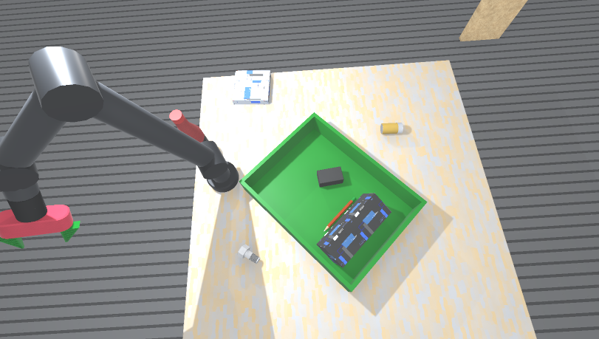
camera-to-pixel [331, 193] distance: 86 centimeters
camera depth of the pencil near [340, 213]: 83 centimeters
depth reading for the block near [329, 176]: 84 centimeters
pixel [275, 162] depth (from camera): 88 centimeters
extra camera distance pixel [26, 92] compared to the box near [251, 88]: 96 centimeters
